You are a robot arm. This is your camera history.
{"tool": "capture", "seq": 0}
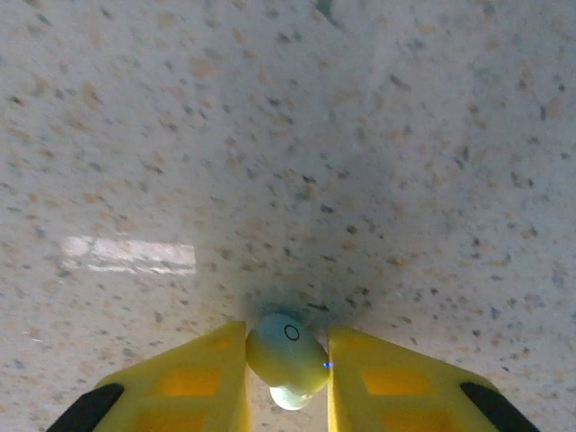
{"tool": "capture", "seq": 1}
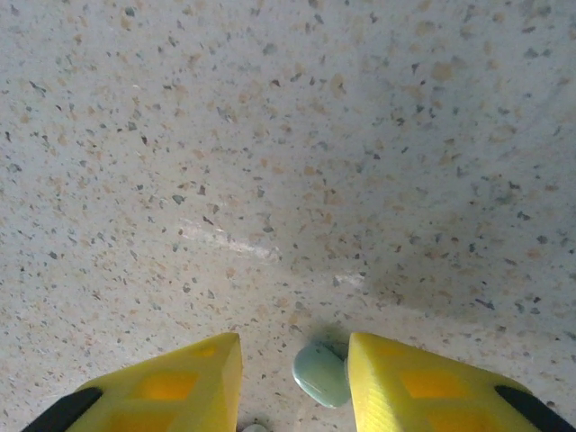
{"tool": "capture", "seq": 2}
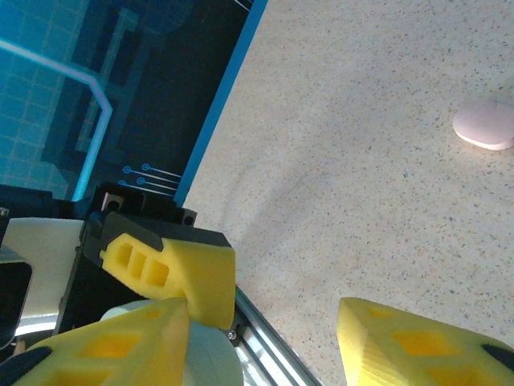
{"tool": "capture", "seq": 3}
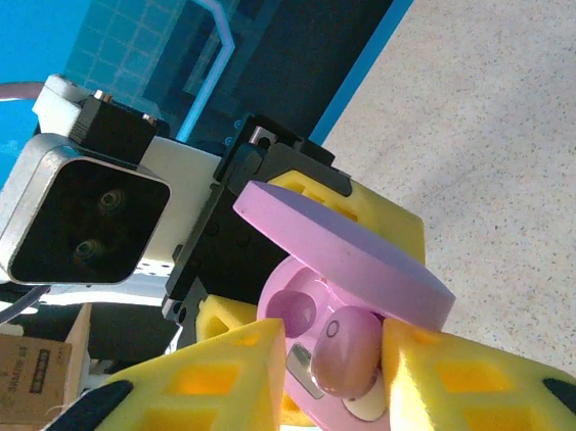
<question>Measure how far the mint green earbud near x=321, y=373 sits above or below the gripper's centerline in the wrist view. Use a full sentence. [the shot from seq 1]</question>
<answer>In the gripper's frame, the mint green earbud near x=321, y=373 sits relative to its pointing line, up or down, at 2 centimetres down.</answer>
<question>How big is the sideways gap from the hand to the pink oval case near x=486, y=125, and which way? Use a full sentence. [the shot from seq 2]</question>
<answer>To line the gripper up with the pink oval case near x=486, y=125, it needs to move 22 centimetres to the right.</answer>
